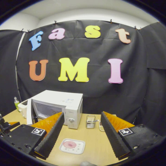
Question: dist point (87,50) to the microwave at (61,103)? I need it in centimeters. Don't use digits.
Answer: sixty-six centimetres

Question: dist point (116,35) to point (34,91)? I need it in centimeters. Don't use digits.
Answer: one hundred thirty centimetres

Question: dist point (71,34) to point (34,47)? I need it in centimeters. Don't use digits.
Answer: fifty centimetres

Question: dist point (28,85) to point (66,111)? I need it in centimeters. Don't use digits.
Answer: sixty-seven centimetres

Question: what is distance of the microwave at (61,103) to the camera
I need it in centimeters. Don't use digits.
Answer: forty-seven centimetres

